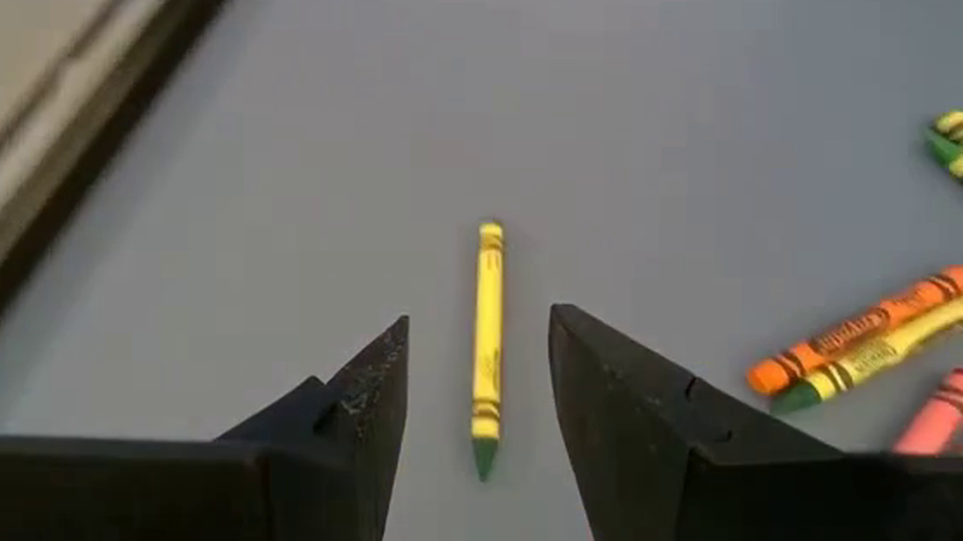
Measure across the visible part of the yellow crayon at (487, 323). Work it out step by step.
Actual span ≈ 8.8 cm
Edge pixels: (484, 479), (490, 223)
Span in pixels = √((490 - 484)² + (479 - 223)²) = 256 px
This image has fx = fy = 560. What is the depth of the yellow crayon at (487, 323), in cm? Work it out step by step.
Distance from the camera = focal length · actual span / span in pixels = 560 · 8.8 / 256 = 19.2 cm
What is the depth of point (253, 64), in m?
0.279
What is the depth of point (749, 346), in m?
0.185
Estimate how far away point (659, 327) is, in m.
0.191
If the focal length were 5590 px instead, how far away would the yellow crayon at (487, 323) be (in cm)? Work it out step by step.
Distance from the camera = focal length · actual span / span in pixels = 5590 · 8.8 / 256 = 192.2 cm
